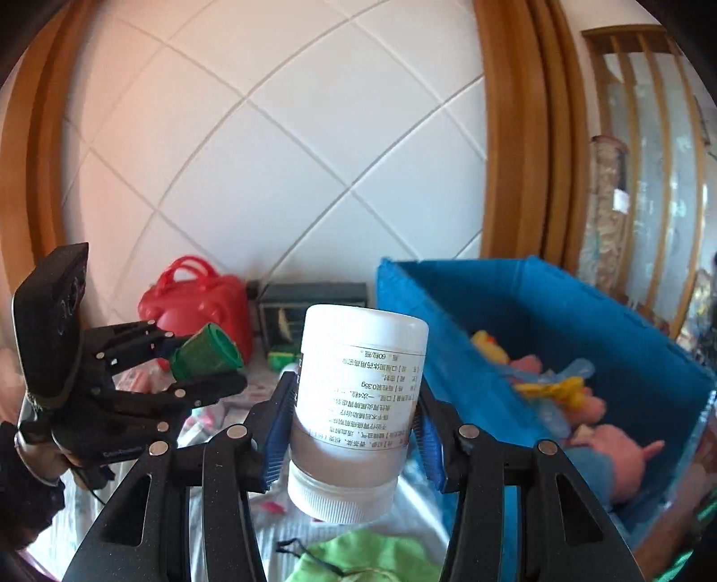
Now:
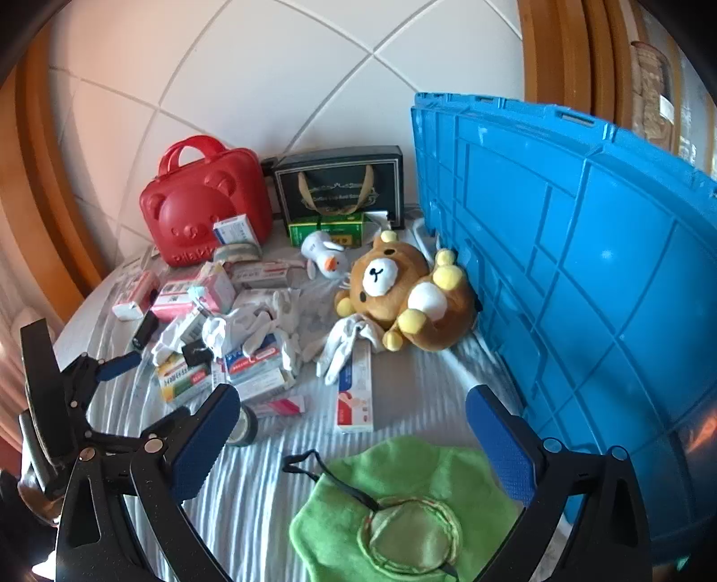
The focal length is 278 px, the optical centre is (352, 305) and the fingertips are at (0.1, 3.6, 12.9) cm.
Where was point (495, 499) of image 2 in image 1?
[427, 570]
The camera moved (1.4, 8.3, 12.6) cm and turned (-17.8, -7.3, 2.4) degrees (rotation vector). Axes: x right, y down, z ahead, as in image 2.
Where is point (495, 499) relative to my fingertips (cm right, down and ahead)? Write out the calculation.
In image 1: (427, 570)
Lens distortion: too large to triangulate
Depth by eye ~ 19.1 cm
Right of the camera ~ 13.7 cm
Down from the camera ~ 18.8 cm
Offset = (right, down, depth) - fingertips = (13.7, 18.8, 19.1) - (0.1, 3.6, 12.9) = (13.6, 15.2, 6.2) cm
Between the fingers? no
